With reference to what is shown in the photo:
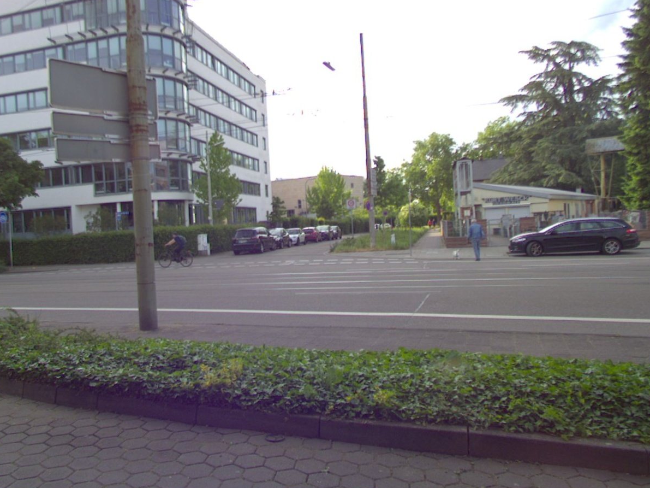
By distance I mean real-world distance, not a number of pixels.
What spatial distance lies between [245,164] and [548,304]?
185 feet

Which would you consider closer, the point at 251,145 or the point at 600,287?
the point at 600,287

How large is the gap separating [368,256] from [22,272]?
63.7 feet

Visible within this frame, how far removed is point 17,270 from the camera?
30773mm

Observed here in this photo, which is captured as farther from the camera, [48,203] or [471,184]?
[48,203]

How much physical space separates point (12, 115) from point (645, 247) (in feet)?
142

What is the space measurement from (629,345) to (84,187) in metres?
40.1

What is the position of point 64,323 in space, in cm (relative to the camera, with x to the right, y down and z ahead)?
(-533, 159, 1062)

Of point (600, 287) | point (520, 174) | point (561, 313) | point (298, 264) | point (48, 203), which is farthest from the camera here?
point (520, 174)

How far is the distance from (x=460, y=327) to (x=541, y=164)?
231 ft

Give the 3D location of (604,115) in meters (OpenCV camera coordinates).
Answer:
(38.97, -17.58, 81.97)

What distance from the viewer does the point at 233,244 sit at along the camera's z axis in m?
33.5

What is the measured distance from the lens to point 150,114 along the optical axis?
948cm

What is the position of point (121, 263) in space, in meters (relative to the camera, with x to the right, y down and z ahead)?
(-12.02, 1.11, 31.02)

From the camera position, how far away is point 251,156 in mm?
67300

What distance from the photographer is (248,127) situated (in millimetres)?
66381

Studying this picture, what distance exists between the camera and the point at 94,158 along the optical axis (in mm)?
8586

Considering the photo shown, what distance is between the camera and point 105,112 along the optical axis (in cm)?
871

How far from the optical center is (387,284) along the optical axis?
49.5 ft

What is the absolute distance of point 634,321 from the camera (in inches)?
371

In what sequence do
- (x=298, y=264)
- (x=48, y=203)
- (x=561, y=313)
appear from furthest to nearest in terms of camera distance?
(x=48, y=203) > (x=298, y=264) > (x=561, y=313)

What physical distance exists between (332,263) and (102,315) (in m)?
13.7

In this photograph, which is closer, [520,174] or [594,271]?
[594,271]
